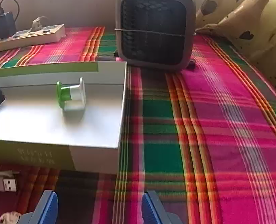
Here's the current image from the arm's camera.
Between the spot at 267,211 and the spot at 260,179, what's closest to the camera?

The spot at 267,211.

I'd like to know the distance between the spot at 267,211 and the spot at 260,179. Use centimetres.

Approx. 3.5 cm.

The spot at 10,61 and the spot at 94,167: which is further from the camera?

The spot at 10,61.

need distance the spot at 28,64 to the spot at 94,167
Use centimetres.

Approx. 27.7 cm.

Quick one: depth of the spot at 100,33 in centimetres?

Approx. 48.9 cm.

